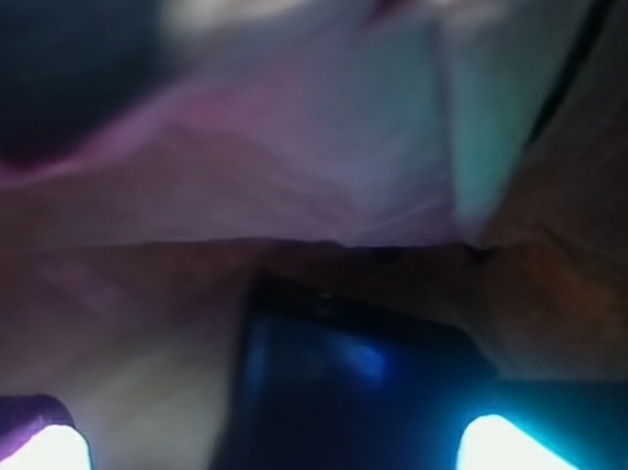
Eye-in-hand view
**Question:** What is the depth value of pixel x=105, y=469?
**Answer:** roughly 10.1 cm

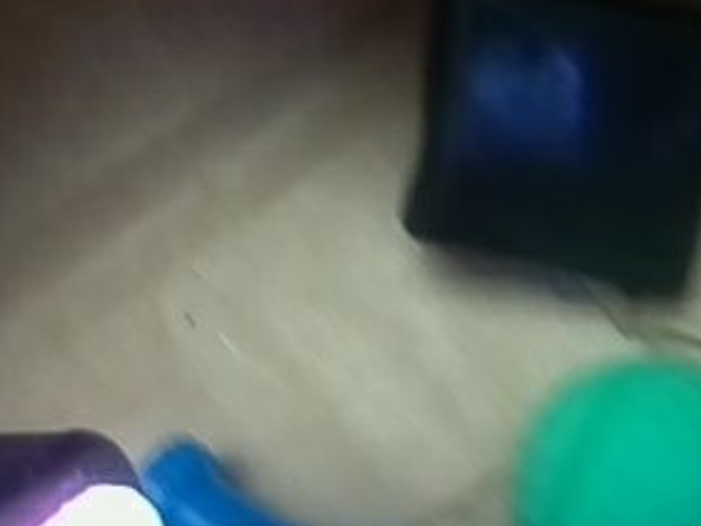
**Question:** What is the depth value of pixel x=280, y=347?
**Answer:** roughly 14.6 cm

